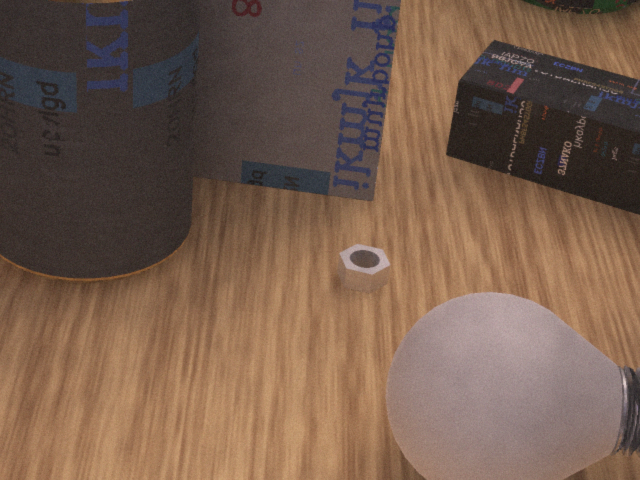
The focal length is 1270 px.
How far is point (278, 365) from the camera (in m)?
0.405
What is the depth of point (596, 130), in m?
0.488
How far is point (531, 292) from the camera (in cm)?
45.0
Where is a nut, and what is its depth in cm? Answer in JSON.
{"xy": [363, 268], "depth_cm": 43.8}
